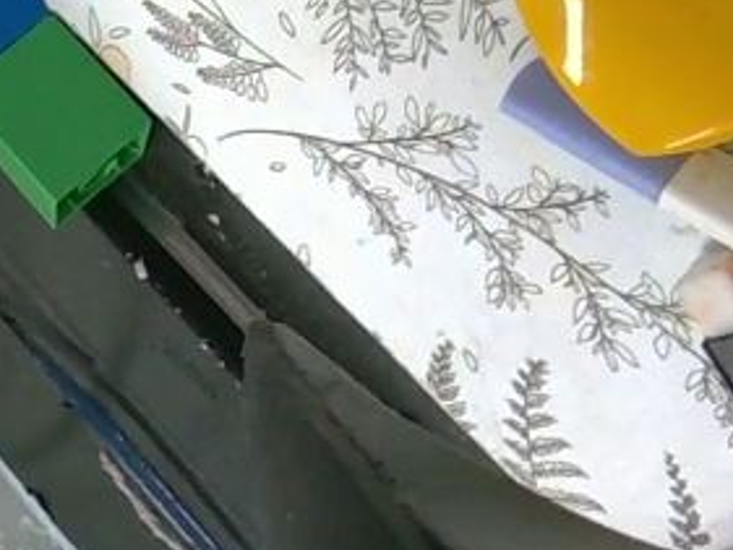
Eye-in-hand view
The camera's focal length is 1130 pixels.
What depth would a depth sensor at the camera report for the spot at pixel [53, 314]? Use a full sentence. The spot at pixel [53, 314] is at a depth of 32.4cm.
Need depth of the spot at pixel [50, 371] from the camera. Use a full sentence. In this image, the depth of the spot at pixel [50, 371] is roughly 33.3cm.
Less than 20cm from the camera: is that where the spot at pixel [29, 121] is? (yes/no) no
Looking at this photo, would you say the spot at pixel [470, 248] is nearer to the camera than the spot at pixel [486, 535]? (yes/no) no
